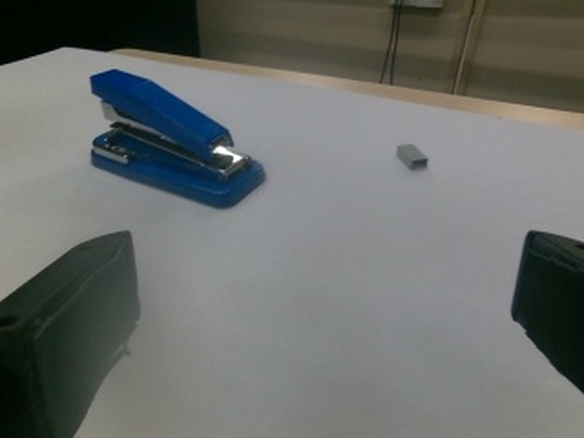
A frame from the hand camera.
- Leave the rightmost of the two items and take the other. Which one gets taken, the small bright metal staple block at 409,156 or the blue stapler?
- the blue stapler
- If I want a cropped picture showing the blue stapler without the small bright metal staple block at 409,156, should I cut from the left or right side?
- right
